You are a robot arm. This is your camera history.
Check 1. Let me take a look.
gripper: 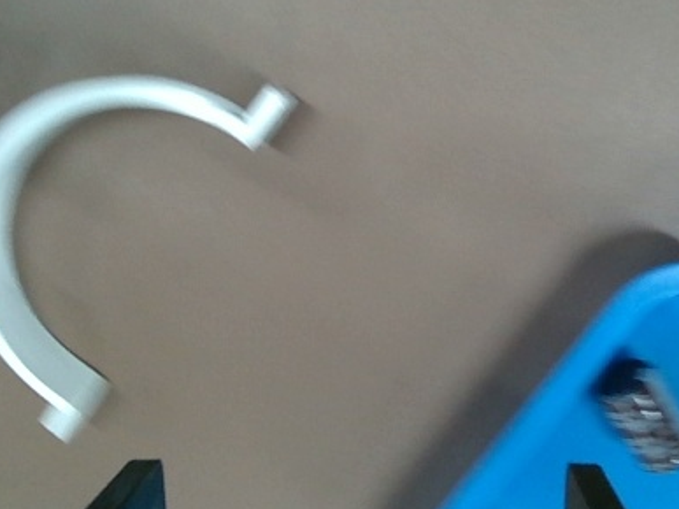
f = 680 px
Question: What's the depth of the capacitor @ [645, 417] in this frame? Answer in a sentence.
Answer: The distance from the camera to the capacitor @ [645, 417] is 29.1 cm.

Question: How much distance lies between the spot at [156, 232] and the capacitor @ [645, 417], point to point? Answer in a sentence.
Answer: The distance from the spot at [156, 232] to the capacitor @ [645, 417] is 23.7 cm.

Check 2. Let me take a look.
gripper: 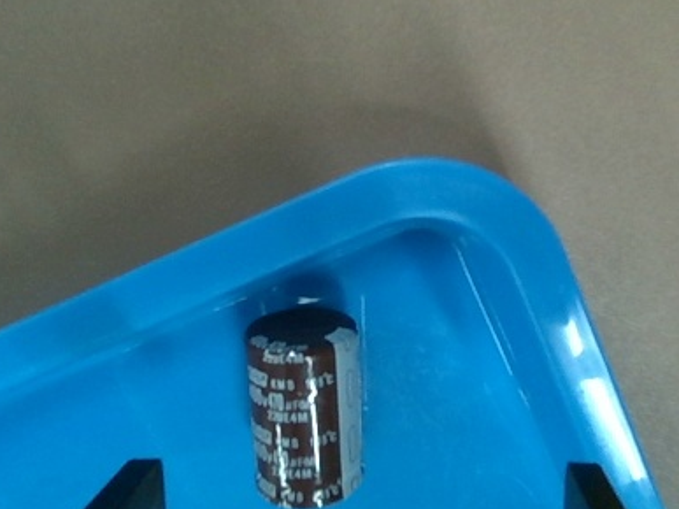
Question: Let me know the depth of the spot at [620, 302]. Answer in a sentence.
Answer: From where the picture was taken, the spot at [620, 302] is about 18.8 cm away.

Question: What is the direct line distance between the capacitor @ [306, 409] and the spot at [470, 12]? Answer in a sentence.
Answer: The real-world distance between the capacitor @ [306, 409] and the spot at [470, 12] is approximately 10.8 cm.

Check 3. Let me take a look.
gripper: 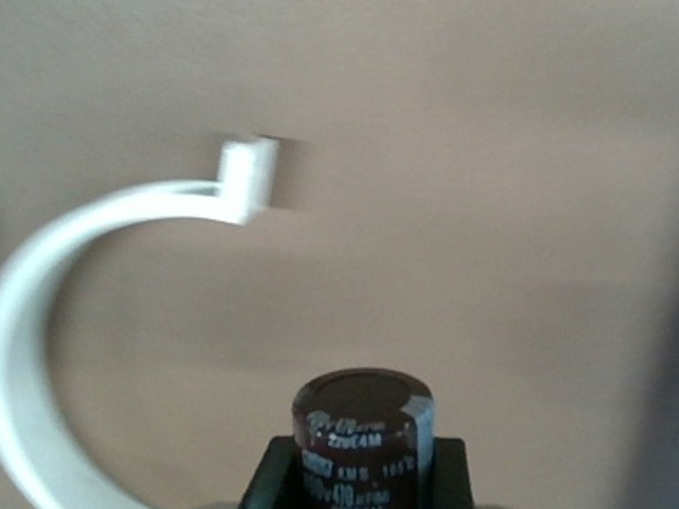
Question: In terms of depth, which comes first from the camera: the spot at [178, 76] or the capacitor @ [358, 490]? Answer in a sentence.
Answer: Of the spot at [178, 76] and the capacitor @ [358, 490], the one in front from the camera's view is the capacitor @ [358, 490].

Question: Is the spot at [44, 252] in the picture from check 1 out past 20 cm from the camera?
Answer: yes

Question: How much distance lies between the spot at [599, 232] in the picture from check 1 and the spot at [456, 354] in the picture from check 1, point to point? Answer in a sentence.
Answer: A straight line from the spot at [599, 232] in the picture from check 1 to the spot at [456, 354] in the picture from check 1 would be 8.8 cm long.

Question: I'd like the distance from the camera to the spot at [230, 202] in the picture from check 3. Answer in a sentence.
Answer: From where the picture was taken, the spot at [230, 202] in the picture from check 3 is about 21.5 cm away.

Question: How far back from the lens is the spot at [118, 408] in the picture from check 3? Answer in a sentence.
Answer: Seen from the camera, the spot at [118, 408] in the picture from check 3 lies at a depth of 28.3 cm.

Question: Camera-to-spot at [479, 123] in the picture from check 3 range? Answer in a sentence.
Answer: The spot at [479, 123] in the picture from check 3 has a depth from the camera of 21.8 cm.

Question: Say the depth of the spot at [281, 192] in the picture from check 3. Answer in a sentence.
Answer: From the lens, the spot at [281, 192] in the picture from check 3 is about 23.8 cm away.

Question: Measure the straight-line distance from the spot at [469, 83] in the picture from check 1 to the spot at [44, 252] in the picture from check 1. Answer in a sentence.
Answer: distance from the spot at [469, 83] in the picture from check 1 to the spot at [44, 252] in the picture from check 1 is roughly 21.2 cm

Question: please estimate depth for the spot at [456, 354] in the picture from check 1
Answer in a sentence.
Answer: The camera's distance to the spot at [456, 354] in the picture from check 1 comes out to 32.5 cm.

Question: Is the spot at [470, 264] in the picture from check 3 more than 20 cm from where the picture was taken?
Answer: yes

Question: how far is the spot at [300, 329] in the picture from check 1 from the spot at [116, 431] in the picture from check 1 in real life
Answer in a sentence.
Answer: As the crow flies, the spot at [116, 431] in the picture from check 1 to the spot at [300, 329] in the picture from check 1 is 11.4 cm.

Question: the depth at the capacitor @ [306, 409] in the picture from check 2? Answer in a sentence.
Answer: The estimated depth of the capacitor @ [306, 409] in the picture from check 2 from the camera is 17.1 cm.

